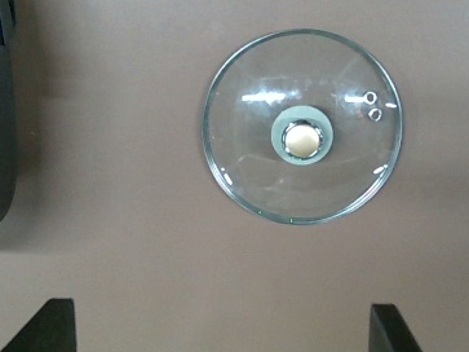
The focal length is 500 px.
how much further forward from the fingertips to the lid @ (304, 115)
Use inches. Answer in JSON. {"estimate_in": 16.2}
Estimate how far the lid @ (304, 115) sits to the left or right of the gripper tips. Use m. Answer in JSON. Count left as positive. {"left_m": -0.066}
